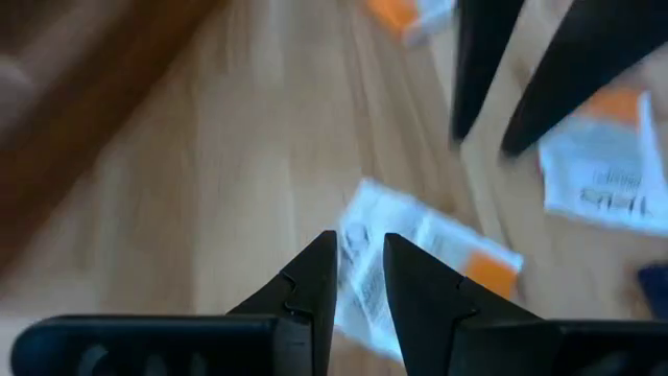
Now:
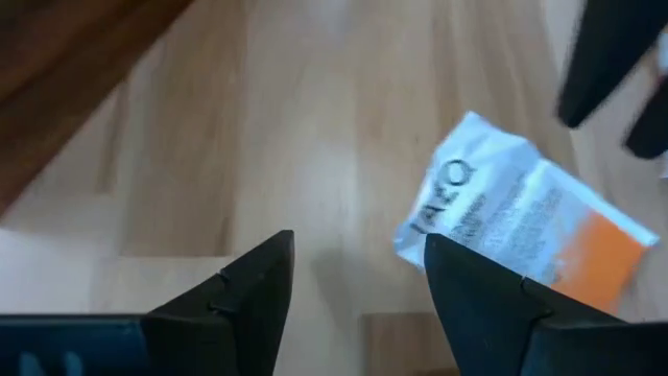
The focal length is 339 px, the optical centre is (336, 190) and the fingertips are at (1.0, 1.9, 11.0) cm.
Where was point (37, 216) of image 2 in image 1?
[22, 295]
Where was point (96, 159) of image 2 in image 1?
[74, 240]
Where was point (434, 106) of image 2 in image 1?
[358, 173]
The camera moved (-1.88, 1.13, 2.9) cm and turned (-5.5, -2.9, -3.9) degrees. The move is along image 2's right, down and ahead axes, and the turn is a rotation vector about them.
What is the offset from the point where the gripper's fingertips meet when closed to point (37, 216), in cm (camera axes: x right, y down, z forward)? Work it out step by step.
In image 1: (22, 295)
Lens distortion: small
Without the rotation = (22, 295) rotated by (5.5, 2.9, 3.9) degrees = (54, 237)
Parallax in y = 237 - 216 = 21 px
Pixels from centre = 237 - 190 = 47 px
Depth = (focal length * move down - pixels from centre * move ahead) / parallax = (339 * 1.13 - 47 * 2.9) / 21 = (383.07 - 136.3) / 21 = 246.77 / 21 = 11.8 cm
Right of the camera ≈ -10.6 cm
Down from the camera ≈ 0.9 cm
From the fingertips = (right, down, depth) - fingertips = (-10.6, 0.9, 11.8) - (1.0, 1.9, 11.0) = (-11.6, -1.0, 0.8) cm
Would closing now pinch that exact spot? no
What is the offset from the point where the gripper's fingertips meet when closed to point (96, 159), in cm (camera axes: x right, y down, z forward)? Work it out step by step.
In image 1: (74, 240)
Lens distortion: small
Without the rotation = (74, 240) rotated by (5.5, 2.9, 3.9) degrees = (100, 189)
Parallax in y = 189 - 159 = 30 px
Pixels from centre = 189 - 190 = -1 px
Depth = (focal length * move down - pixels from centre * move ahead) / parallax = (339 * 1.13 - (-1) * 2.9) / 30 = (383.07 - (-2.9)) / 30 = 385.97 / 30 = 12.9 cm
Right of the camera = (x - centre x) * depth / focal length = (96 - 336) * 12.9 / 339 = -9.1 cm
Down from the camera = (y - centre y) * depth / focal length = (159 - 190) * 12.9 / 339 = -1.2 cm
From the fingertips = (right, down, depth) - fingertips = (-9.1, -1.2, 12.9) - (1.0, 1.9, 11.0) = (-10.1, -3.1, 1.9) cm
Would closing now pinch that exact spot? no
